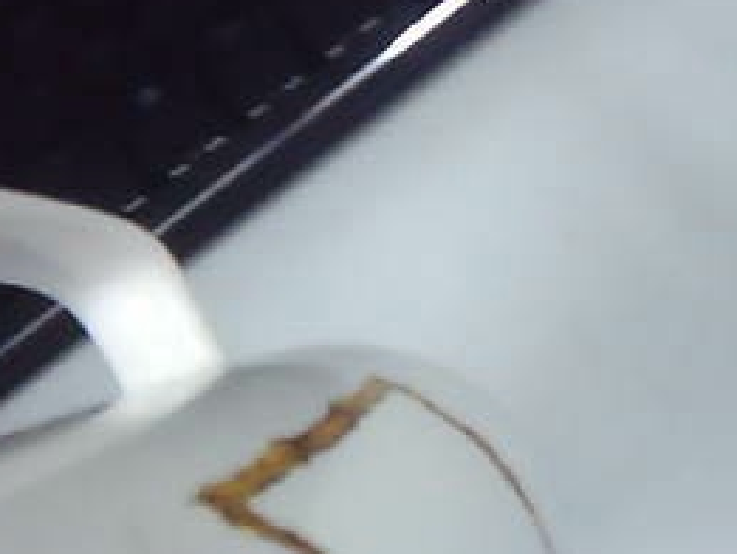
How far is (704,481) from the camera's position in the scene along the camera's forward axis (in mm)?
270

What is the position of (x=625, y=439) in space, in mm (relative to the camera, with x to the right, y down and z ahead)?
(57, 36, 281)

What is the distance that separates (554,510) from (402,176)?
0.10 m

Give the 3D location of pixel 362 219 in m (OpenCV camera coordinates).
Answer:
(-0.001, -0.015, 0.333)

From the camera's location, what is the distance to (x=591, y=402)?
0.944ft

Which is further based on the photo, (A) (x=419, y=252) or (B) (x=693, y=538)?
(A) (x=419, y=252)

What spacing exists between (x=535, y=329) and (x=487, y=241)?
0.03 m

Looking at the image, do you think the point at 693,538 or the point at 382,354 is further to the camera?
the point at 382,354

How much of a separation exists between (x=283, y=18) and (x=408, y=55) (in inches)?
1.21

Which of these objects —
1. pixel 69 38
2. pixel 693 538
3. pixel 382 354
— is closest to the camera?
pixel 693 538

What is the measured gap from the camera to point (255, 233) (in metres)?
0.34

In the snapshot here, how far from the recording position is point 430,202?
32.9cm

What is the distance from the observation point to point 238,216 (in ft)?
1.12

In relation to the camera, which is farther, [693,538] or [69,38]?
[69,38]

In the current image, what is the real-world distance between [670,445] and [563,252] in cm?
5.8

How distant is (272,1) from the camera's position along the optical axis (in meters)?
0.32

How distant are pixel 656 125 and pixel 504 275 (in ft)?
0.18

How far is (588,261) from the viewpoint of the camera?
306mm

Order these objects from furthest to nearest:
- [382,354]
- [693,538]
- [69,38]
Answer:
[69,38] → [382,354] → [693,538]

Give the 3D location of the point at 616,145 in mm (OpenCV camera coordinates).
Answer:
(62, -33, 319)

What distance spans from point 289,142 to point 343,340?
0.05m

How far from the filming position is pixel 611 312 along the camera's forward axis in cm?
29.7

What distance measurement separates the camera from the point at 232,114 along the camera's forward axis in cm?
32.1
